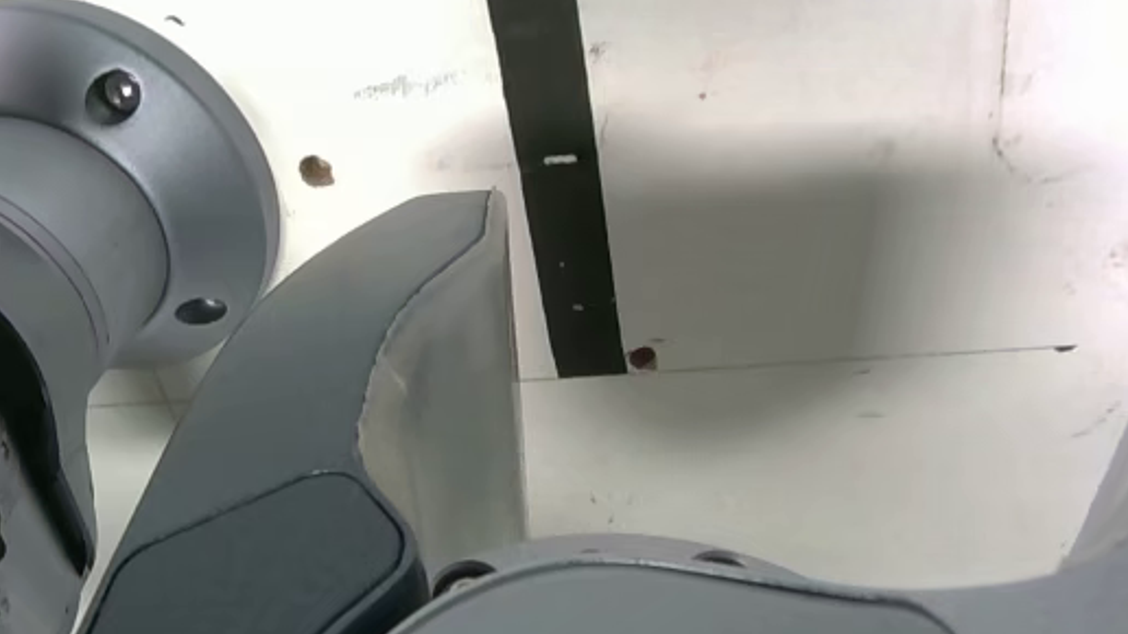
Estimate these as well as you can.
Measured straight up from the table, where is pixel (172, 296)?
It's 2.0 cm up.
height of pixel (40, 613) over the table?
It's 10.0 cm up.
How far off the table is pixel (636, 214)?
Its height is 0.0 cm.
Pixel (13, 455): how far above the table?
Its height is 8.8 cm.
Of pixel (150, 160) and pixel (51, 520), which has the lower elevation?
Pixel (150, 160) is lower.
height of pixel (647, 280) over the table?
It's 0.0 cm up.
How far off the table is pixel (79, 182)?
It's 3.3 cm up.
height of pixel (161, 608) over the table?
It's 15.7 cm up.
